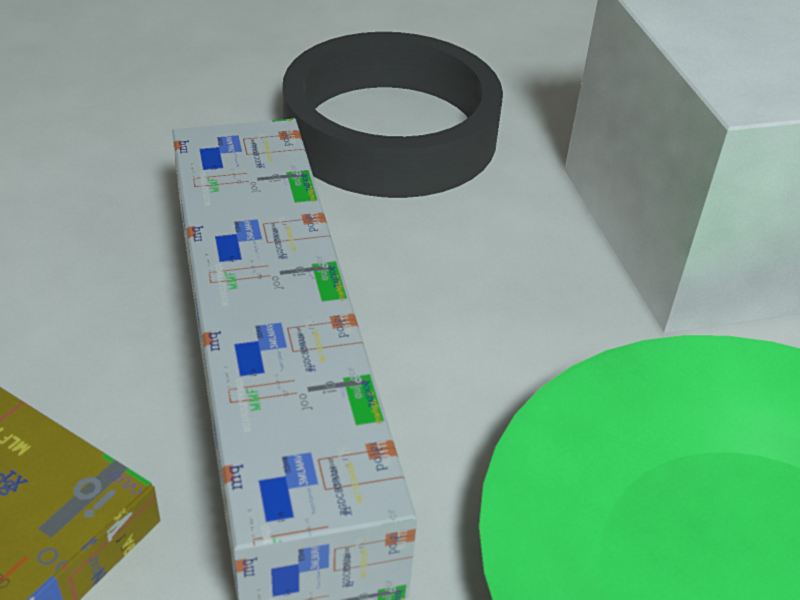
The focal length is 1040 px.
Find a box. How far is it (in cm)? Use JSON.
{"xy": [288, 376], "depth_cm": 29.4}
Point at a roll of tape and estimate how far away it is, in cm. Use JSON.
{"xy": [394, 155], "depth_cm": 40.8}
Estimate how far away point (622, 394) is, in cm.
32.8
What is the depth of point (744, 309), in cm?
37.3
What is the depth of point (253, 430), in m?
0.279
